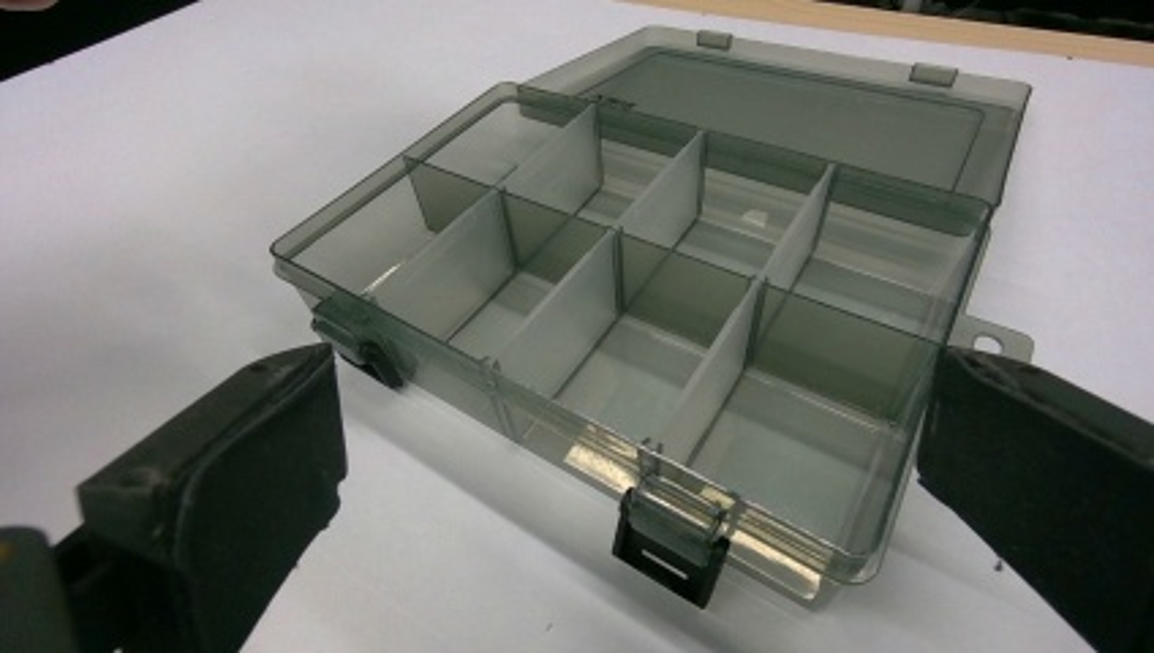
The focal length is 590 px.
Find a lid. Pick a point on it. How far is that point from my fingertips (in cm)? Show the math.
Where the fingertips would meet: pixel (622, 371), depth ~ 11.2 cm
Lid: pixel (915, 121), depth ~ 28.0 cm
Ahead = object depth - fingertip depth = 28.0 - 11.2 = 16.8 cm
Right of the fingertips ~ 15.4 cm
Down from the fingertips ~ -10.7 cm
Straight-line distance = sqrt(ahead**2 + right**2 + down**2) = sqrt(16.8**2 + 15.4**2 + (-10.7)**2) = 25.2 cm
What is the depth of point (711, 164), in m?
0.228
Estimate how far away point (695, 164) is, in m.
0.222
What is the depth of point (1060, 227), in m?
0.228
